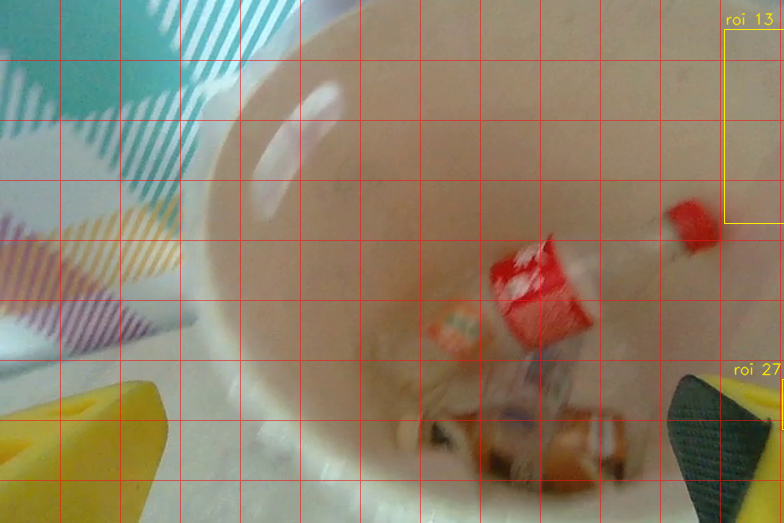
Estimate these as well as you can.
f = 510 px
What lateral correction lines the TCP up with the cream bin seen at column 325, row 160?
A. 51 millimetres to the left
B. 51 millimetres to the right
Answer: A. 51 millimetres to the left
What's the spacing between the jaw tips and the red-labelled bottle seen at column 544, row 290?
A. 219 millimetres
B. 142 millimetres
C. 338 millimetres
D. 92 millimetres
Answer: A. 219 millimetres
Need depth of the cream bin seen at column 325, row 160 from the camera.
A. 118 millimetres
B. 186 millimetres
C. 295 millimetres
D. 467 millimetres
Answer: C. 295 millimetres
